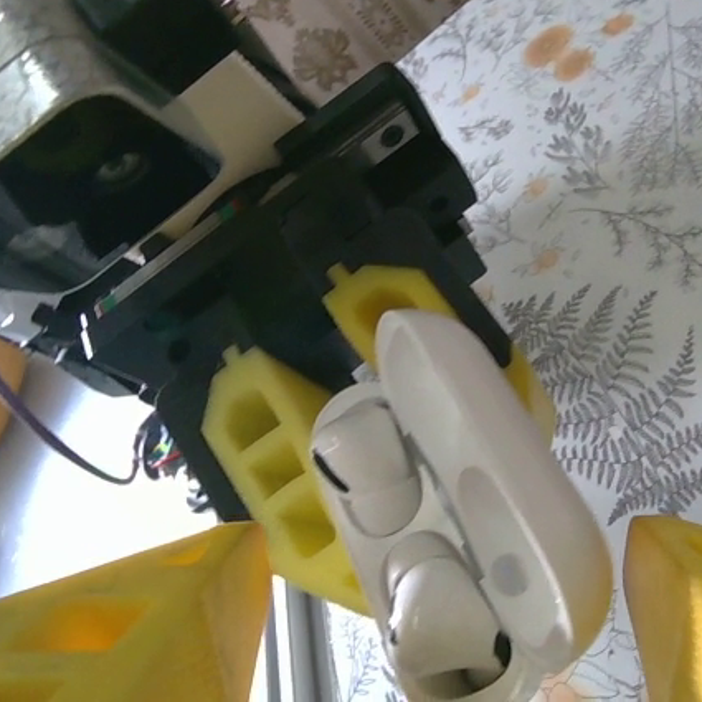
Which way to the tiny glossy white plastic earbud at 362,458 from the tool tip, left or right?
left
